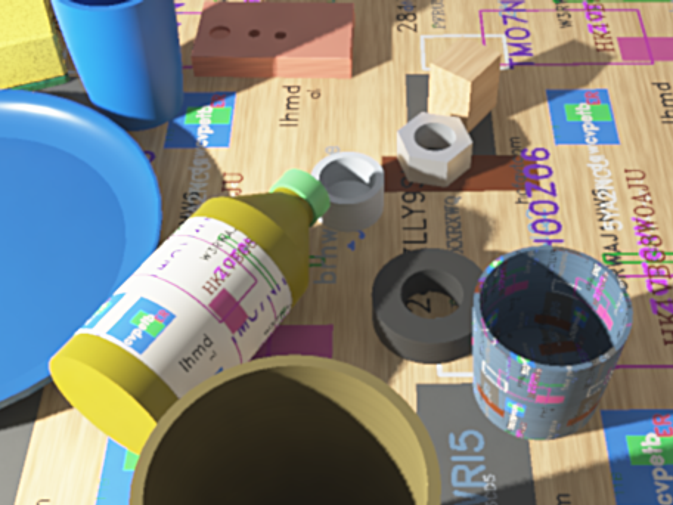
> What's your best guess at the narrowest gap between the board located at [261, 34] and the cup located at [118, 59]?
roughly 1.1 cm
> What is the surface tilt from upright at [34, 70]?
roughly 0 degrees
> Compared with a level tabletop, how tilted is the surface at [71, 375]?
roughly 90 degrees
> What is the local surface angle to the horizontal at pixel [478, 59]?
roughly 1 degree
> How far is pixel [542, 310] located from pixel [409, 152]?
roughly 13.1 cm
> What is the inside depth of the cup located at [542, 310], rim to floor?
roughly 5.8 cm
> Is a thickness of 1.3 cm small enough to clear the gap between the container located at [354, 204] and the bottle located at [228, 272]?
no
